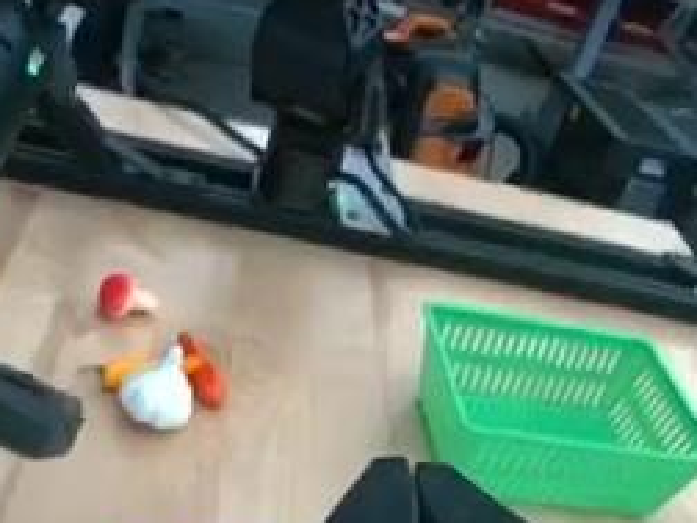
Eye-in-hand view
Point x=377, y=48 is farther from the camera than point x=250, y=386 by 13.4 centimetres.
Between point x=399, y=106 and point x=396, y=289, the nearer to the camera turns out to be point x=396, y=289.
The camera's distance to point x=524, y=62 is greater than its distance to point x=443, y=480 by 355.9 centimetres.
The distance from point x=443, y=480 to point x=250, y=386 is 41.2 centimetres.
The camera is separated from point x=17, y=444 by 27.6 centimetres.
